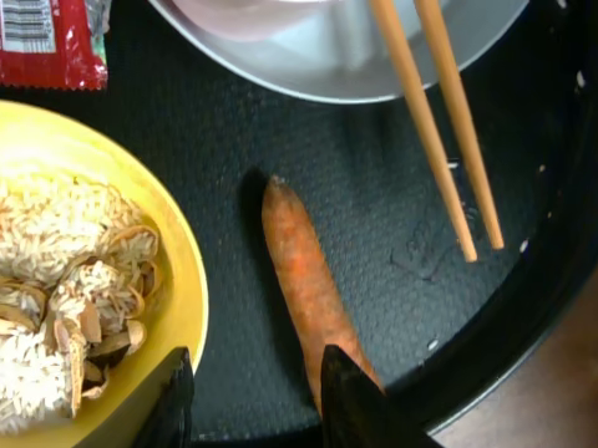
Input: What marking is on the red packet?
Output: The red packet has a black and white barcode on it.
Input: how far away is the spot at pixel (505, 178) from the spot located at (359, 69)
I need it in centimeters.
Output: 10
Input: 40 cm — is the spot located at (359, 69) closer than that to the camera? Write 1 for yes and 0 for no.
Output: 1
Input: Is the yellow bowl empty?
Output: No, it has food in it.
Input: The spot at pixel (505, 178) nearer to the lens than the spot at pixel (106, 169)? Write 1 for yes and 0 for no.
Output: 0
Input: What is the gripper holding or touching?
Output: The gripper's dark fingers are at the end of the carrot, but it isn't clear whether they are gripping it.
Input: Work out how far the spot at pixel (531, 286) is from the smooth yellow bowl located at (175, 269). I need it in centimeters.
Output: 19
